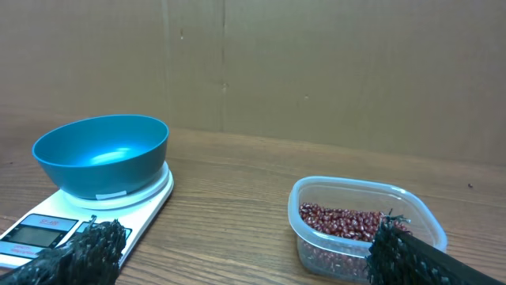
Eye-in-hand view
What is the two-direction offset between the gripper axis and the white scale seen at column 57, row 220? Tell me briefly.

Go 24.4 centimeters to the left and 15.2 centimeters down.

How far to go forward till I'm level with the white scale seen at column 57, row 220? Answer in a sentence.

For the fingertips to be even with the white scale, the arm must advance 17.5 centimeters.

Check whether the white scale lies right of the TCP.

no

